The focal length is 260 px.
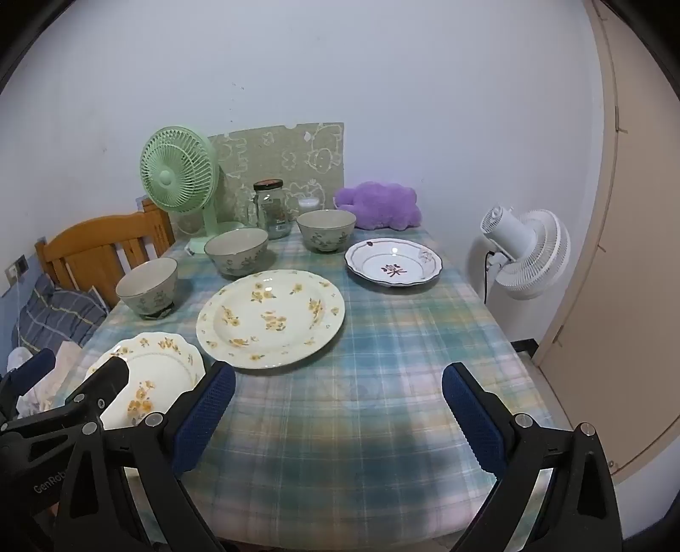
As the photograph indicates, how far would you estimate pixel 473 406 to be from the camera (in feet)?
0.26

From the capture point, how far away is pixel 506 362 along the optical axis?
0.29 m

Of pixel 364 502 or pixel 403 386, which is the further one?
pixel 403 386

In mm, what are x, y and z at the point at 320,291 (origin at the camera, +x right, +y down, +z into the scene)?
(-26, 1, 382)

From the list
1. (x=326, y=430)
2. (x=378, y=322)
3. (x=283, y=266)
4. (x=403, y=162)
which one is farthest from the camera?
(x=403, y=162)

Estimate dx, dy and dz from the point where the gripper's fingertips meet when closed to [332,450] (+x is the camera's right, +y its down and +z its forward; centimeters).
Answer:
(-0.7, 11.6, 8.7)

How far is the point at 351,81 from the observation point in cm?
51.9

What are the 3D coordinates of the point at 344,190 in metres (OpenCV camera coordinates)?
(0.017, -0.268, 0.663)

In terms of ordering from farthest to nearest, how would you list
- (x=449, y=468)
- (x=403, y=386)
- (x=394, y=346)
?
(x=394, y=346) → (x=403, y=386) → (x=449, y=468)

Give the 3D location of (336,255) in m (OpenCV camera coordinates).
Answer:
(-0.004, -0.072, 0.544)

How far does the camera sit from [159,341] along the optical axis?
0.961 ft

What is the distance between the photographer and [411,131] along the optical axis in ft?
1.98

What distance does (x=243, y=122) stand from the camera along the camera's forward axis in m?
0.57

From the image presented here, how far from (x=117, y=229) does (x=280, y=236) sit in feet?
2.08

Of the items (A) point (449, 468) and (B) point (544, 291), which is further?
(B) point (544, 291)

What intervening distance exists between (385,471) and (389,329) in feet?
0.65

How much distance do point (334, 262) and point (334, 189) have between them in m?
0.28

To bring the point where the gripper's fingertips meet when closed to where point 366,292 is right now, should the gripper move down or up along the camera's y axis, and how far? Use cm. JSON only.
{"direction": "up", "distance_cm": 3.3}

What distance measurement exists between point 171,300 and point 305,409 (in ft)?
0.98

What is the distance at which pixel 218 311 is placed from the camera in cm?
35.3

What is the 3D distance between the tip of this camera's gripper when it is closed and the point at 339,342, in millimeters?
211

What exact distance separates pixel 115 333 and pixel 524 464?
20.95 inches

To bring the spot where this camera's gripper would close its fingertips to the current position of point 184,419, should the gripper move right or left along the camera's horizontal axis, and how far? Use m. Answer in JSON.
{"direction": "left", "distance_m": 0.047}

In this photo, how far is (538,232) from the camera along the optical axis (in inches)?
22.31

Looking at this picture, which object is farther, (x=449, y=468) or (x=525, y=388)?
(x=525, y=388)

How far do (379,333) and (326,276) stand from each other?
17.0 cm

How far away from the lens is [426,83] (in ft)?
1.69
